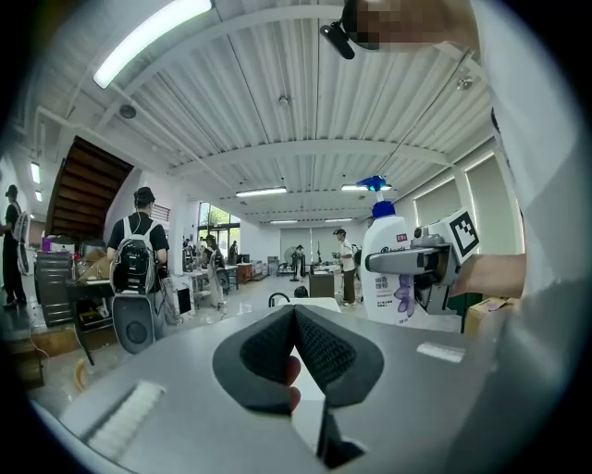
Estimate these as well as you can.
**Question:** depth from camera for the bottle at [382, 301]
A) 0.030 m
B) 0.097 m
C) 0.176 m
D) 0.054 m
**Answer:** C

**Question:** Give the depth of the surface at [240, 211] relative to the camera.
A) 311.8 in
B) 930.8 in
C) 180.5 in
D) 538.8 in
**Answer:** C

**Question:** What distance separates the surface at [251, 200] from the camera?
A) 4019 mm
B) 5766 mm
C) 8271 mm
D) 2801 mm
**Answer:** A

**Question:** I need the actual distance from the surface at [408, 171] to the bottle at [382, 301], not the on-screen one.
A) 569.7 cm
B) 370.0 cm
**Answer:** B

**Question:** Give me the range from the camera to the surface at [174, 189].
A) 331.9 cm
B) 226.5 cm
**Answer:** B

